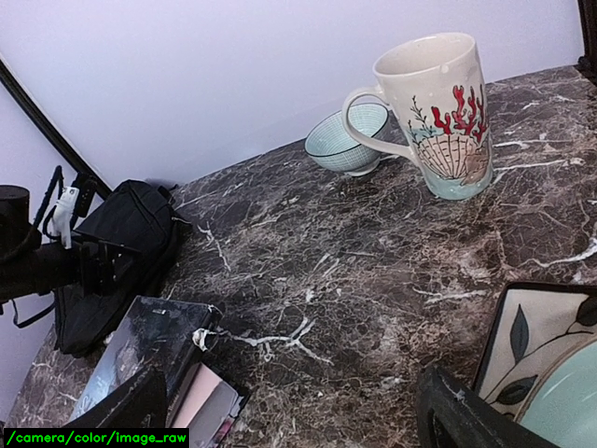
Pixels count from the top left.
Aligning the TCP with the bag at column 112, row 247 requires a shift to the left.
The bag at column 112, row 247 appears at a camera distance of 34 cm.
